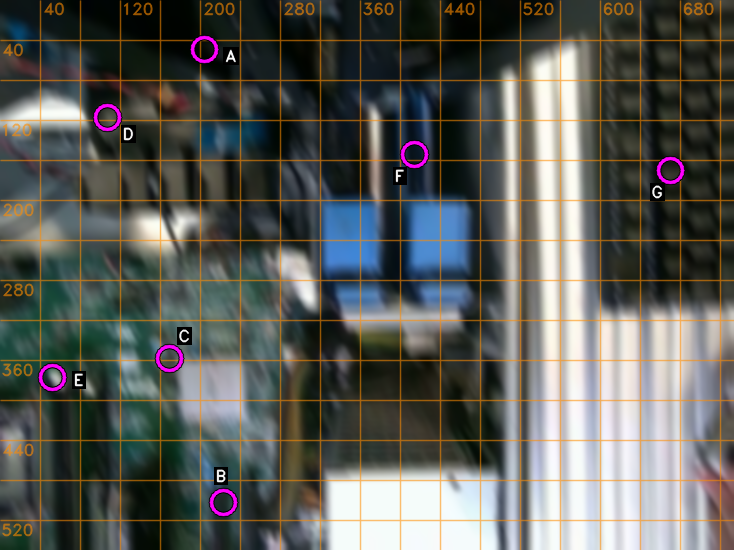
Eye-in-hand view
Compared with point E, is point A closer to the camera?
Yep

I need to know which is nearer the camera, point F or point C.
Point F

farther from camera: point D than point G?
Nope

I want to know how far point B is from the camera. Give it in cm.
~31.1 centimeters

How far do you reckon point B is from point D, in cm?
~25.5 centimeters

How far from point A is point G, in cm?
~30.6 centimeters

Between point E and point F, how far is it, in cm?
~27.2 centimeters

